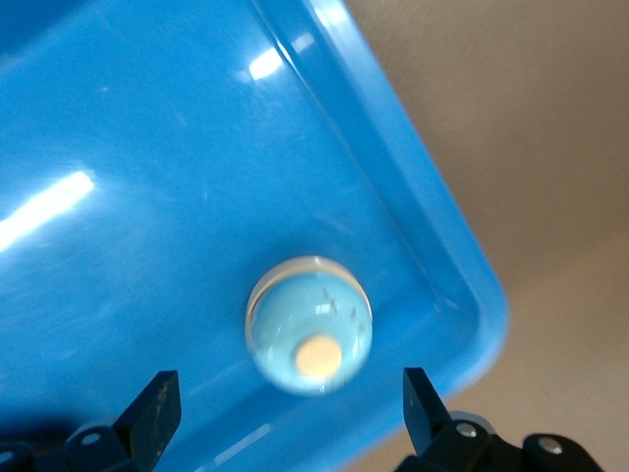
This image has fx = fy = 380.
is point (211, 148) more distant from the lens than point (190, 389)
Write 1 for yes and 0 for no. 0
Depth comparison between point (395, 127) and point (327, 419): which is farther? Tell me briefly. point (327, 419)
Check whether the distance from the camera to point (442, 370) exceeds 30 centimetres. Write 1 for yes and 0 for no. 0
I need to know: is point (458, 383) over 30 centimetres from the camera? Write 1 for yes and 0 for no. 0
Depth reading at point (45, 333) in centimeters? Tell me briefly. I'd say 18.9 centimetres.
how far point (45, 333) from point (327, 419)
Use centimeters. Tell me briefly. Roughly 15.3 centimetres in a straight line.
